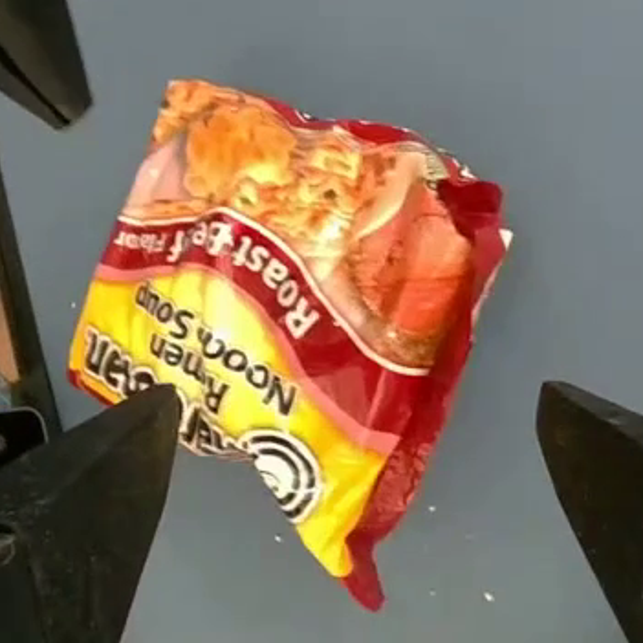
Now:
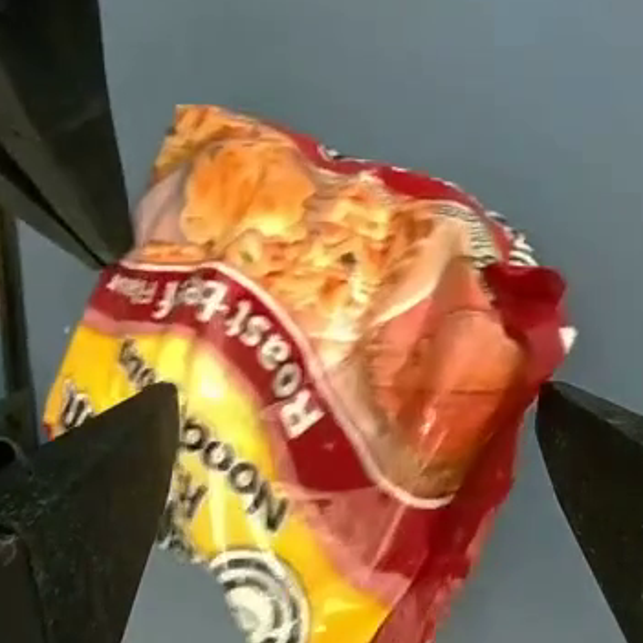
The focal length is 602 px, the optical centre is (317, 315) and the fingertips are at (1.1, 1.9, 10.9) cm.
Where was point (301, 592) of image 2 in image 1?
[312, 457]
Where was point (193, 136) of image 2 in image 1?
[186, 108]
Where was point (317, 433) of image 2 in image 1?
[316, 331]
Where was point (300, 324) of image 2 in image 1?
[295, 248]
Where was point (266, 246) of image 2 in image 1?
[260, 190]
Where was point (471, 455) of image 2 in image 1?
[440, 331]
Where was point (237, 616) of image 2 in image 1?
[264, 477]
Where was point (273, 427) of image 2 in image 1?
[280, 332]
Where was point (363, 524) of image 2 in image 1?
[358, 396]
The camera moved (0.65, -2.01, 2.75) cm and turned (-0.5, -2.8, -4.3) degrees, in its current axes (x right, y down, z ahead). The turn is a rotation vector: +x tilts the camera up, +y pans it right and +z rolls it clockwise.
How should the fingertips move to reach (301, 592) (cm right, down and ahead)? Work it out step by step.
Same point in image 1: (312, 457)
Lens distortion: small
With the camera's turn undone = (312, 457) rotated by (0.5, 2.8, 4.3) degrees = (331, 452)
Shift in y = 452 - 592 = -140 px
Pixels from centre = 452 - 315 = 137 px
Depth = (focal length × move down - pixels from centre × move ahead) / shift = (602 × (-2.01) - 137 × 2.75) / (-140) = (-1210.02 - 376.75) / (-140) = -1586.77 / (-140) = 11.3 cm
Right of the camera = (x - centre x) × depth / focal length = (301 - 317) × 11.3 / 602 = -0.3 cm
Down from the camera = (y - centre y) × depth / focal length = (592 - 315) × 11.3 / 602 = 5.2 cm
From the fingertips = (right, down, depth) - fingertips = (-0.3, 5.2, 11.3) - (1.1, 1.9, 10.9) = (-1.4, 3.3, 0.4) cm
Would the fingertips close on that exact spot? no
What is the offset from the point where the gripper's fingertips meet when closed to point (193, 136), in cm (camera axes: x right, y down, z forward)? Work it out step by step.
Same point in image 1: (186, 108)
Lens distortion: small
With the camera's turn undone = (186, 108) rotated by (0.5, 2.8, 4.3) degrees = (232, 96)
Shift in y = 96 - 136 = -40 px
Pixels from centre = 96 - 315 = -219 px
Depth = (focal length × move down - pixels from centre × move ahead) / shift = (602 × (-2.01) - (-219) × 2.75) / (-40) = (-1210.02 - (-602.25)) / (-40) = -607.77 / (-40) = 15.2 cm
Right of the camera = (x - centre x) × depth / focal length = (193 - 317) × 15.2 / 602 = -3.1 cm
Down from the camera = (y - centre y) × depth / focal length = (136 - 315) × 15.2 / 602 = -4.5 cm
From the fingertips = (right, down, depth) - fingertips = (-3.1, -4.5, 15.2) - (1.1, 1.9, 10.9) = (-4.2, -6.4, 4.3) cm
Would the fingertips close on that exact spot? no
